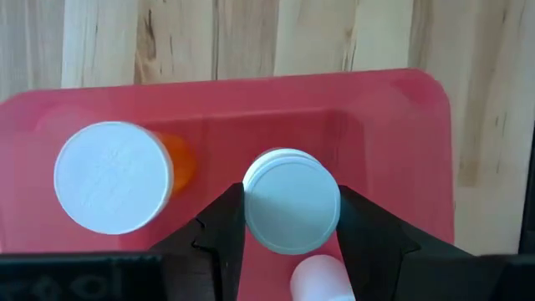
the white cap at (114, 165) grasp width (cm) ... 4.6
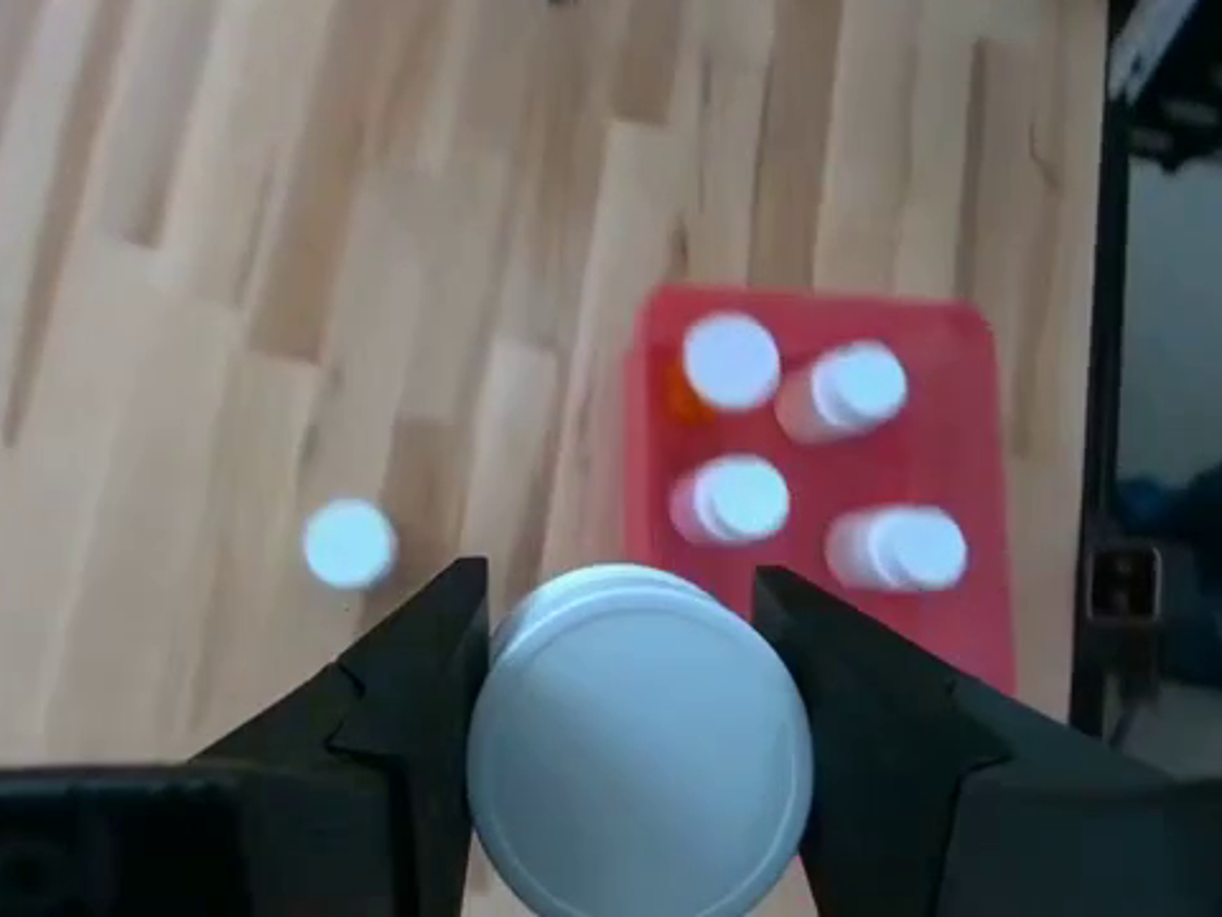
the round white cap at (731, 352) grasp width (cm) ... 4.8
